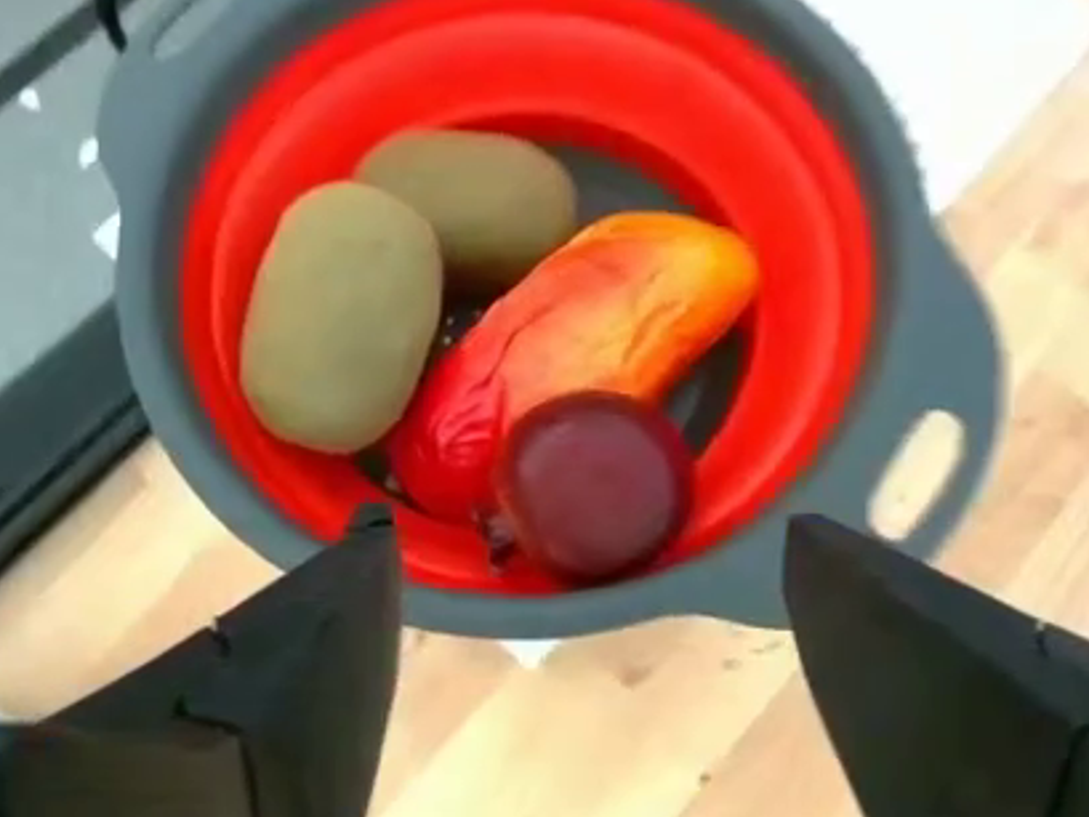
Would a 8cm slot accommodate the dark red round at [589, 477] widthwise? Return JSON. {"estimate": true}
